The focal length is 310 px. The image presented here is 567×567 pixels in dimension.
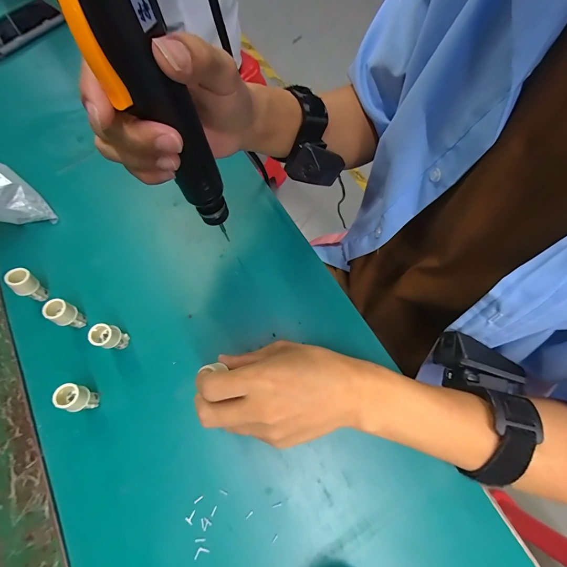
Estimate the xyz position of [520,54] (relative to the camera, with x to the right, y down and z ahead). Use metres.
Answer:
(0.124, -0.120, 0.163)

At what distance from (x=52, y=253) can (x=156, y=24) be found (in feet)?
0.945

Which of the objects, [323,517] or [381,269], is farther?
[381,269]

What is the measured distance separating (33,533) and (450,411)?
1.080 ft

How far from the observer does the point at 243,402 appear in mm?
210

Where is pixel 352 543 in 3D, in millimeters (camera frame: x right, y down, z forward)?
(54, 202, 243)

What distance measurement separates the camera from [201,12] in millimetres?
650

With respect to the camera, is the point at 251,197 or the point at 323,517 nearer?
the point at 323,517

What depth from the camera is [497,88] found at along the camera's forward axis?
0.201 meters

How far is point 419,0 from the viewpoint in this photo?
23.4 centimetres

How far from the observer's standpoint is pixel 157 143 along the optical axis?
6.95 inches

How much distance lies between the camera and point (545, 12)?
0.153 meters

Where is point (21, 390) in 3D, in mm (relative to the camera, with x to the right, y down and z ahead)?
(-238, 98, 284)

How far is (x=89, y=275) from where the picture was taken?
33.8 cm

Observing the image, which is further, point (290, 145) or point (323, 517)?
point (290, 145)

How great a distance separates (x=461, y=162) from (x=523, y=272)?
0.097m

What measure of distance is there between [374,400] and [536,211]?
0.163 metres

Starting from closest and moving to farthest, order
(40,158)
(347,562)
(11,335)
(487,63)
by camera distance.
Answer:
(487,63), (347,562), (11,335), (40,158)

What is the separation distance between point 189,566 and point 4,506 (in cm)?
15.6

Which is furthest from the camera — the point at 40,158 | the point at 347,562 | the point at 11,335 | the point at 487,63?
the point at 40,158

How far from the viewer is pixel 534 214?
201 mm

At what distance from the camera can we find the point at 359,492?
0.254 metres

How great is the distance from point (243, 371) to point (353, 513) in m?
0.156
